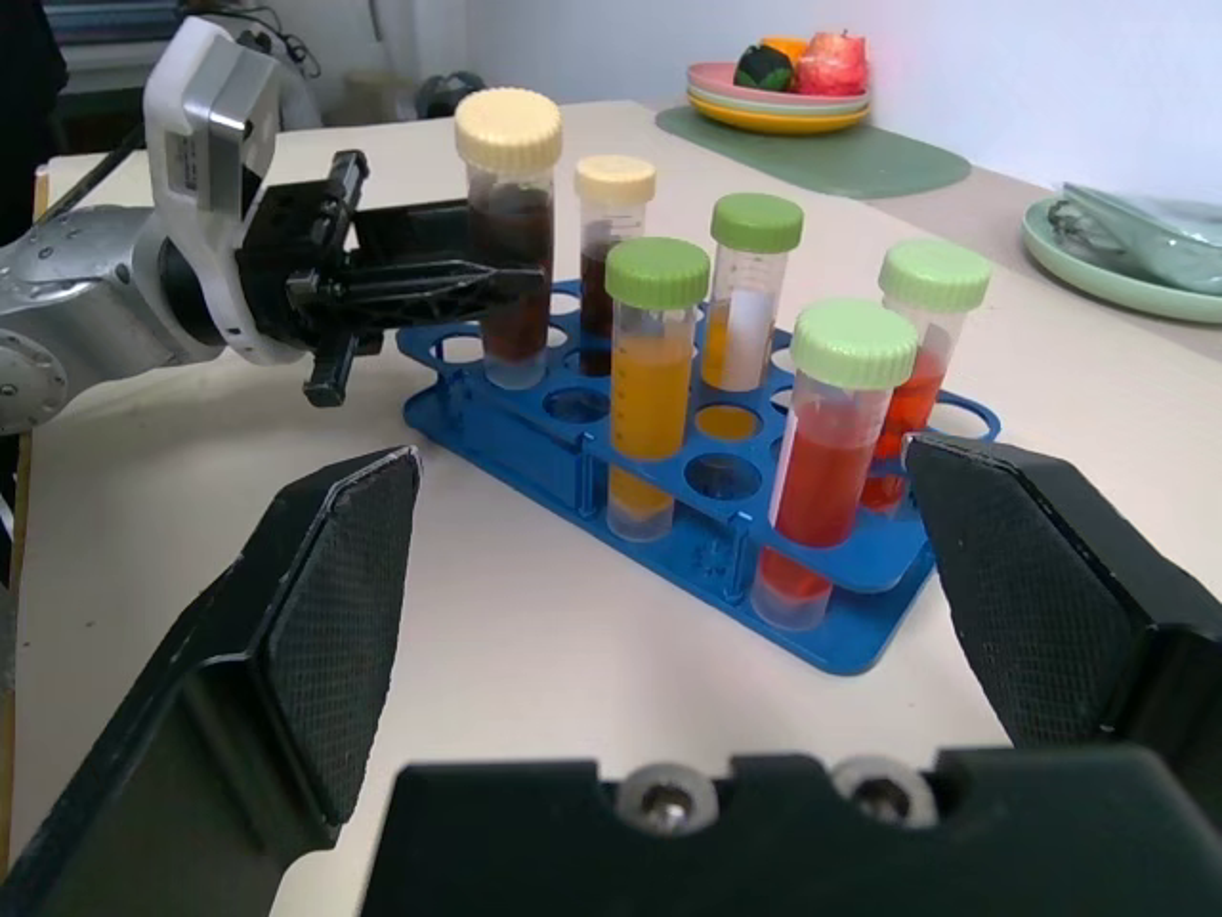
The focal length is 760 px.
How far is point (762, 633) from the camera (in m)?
0.271
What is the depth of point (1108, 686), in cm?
6.4
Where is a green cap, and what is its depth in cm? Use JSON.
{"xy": [760, 224], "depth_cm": 28.7}
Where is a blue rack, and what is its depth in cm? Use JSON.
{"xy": [541, 438], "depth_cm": 32.5}
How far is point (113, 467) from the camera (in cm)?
32.7
